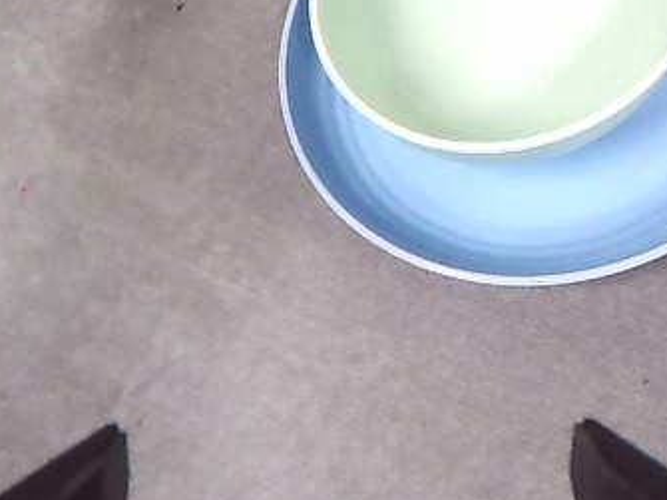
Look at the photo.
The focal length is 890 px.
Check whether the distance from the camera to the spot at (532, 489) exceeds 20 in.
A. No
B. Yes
A
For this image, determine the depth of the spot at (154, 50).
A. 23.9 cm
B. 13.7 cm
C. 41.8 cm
C
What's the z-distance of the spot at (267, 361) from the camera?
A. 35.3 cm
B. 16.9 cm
A
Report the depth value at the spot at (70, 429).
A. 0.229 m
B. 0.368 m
B
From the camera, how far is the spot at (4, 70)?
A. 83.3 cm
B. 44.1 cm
B
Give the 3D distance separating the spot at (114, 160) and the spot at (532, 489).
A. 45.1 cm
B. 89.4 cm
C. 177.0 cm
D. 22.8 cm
D
